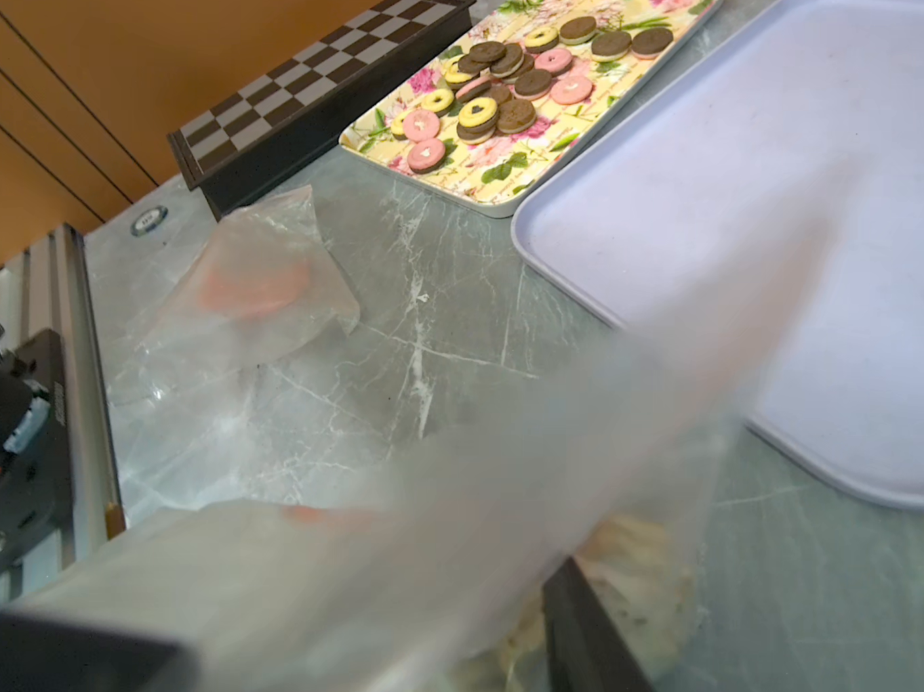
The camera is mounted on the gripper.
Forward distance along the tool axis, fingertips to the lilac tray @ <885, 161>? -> Roughly 177 mm.
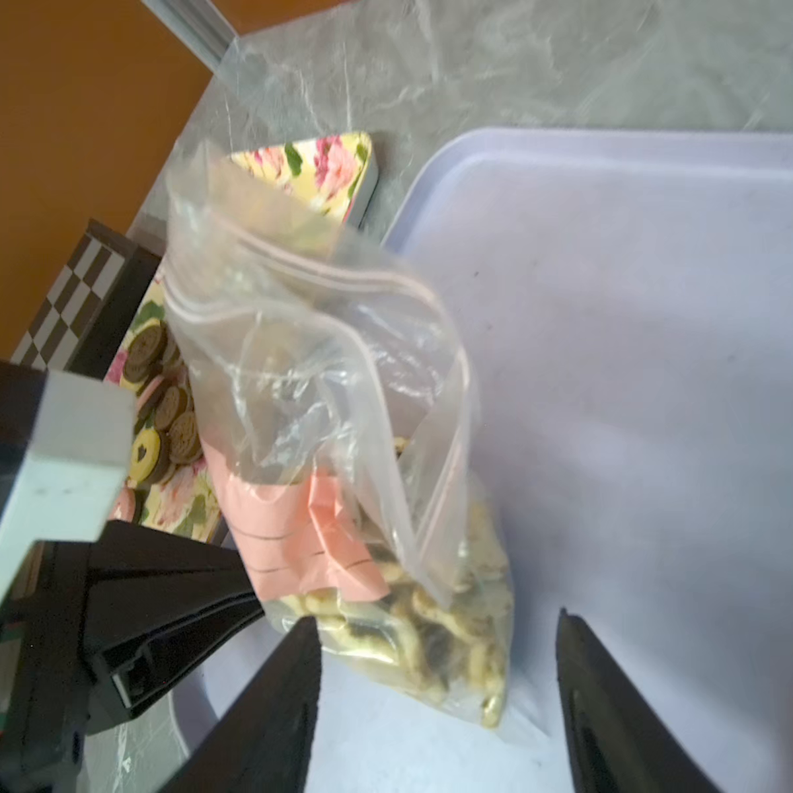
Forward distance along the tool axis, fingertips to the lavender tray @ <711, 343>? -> Roughly 78 mm.
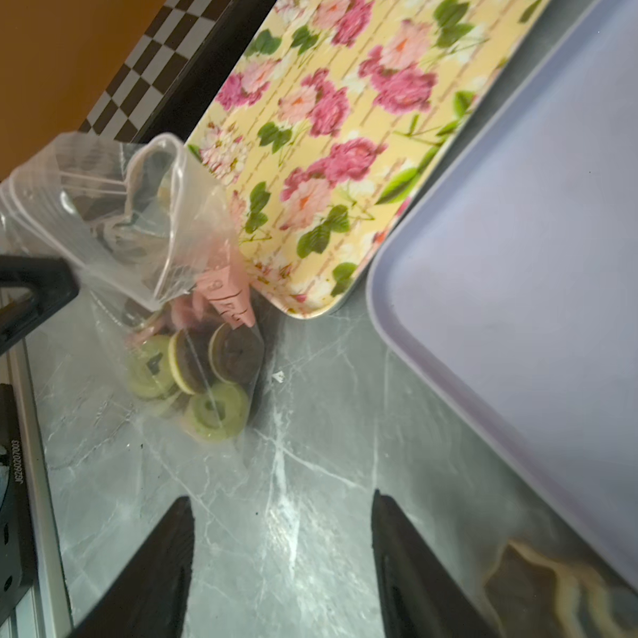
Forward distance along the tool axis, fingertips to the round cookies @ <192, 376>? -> Roughly 79 mm.
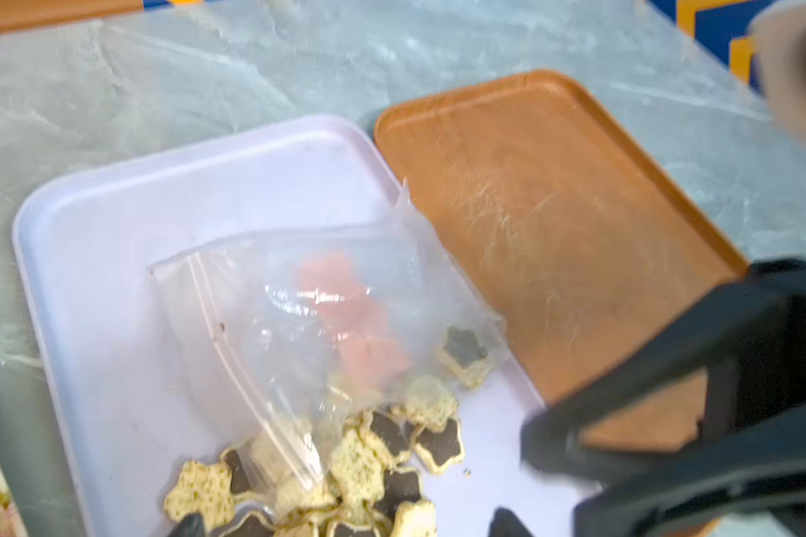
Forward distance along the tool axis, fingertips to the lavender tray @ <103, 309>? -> Roughly 147 mm.
